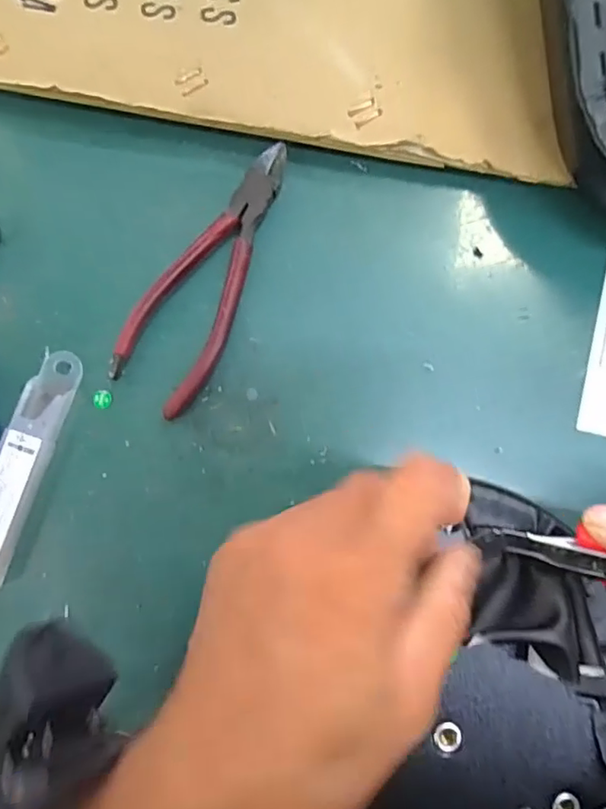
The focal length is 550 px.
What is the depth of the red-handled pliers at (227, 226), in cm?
29.5
